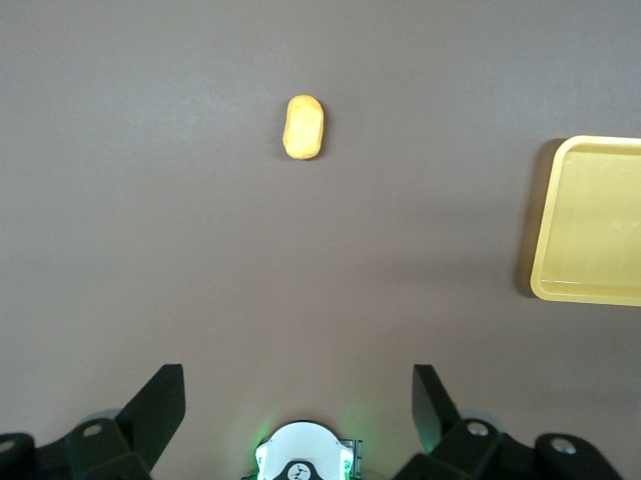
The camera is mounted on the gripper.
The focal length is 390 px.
From the viewpoint of this photo, point (57, 93) is 0.616 m away.
By my estimate, point (144, 310) is 0.696 m from the camera.
The picture puts point (420, 139) at a depth of 0.603 m.
The depth at point (316, 201) is 0.634 m.
From the viewpoint of this photo, point (118, 144) is 0.630 m away.
The picture puts point (175, 27) at a depth of 0.585 m.
Point (318, 147) lies at roughly 0.572 m from the camera.
